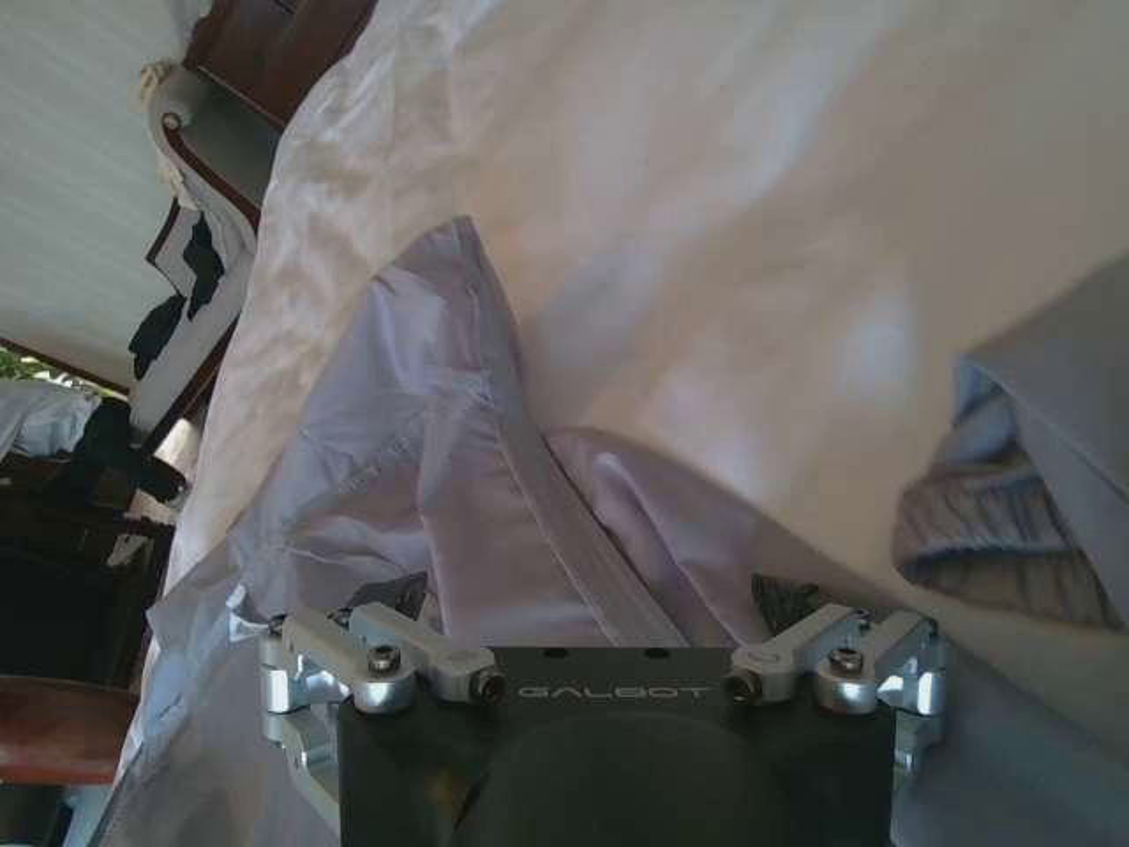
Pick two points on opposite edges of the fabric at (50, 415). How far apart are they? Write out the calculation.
True span ~ 34.3 cm
Endpoints: (50, 383), (50, 456)
Apparent span = 456 - 383 = 73 px
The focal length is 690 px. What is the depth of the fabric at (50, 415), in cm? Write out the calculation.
Depth = focal length * true span / apparent span = 690 * 34.3 / 73 = 324.2 cm
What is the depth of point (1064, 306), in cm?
15.8
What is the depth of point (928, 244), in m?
0.220
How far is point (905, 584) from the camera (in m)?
0.183
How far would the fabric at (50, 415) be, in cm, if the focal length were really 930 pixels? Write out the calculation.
Depth = focal length * true span / apparent span = 930 * 34.3 / 73 = 437.0 cm
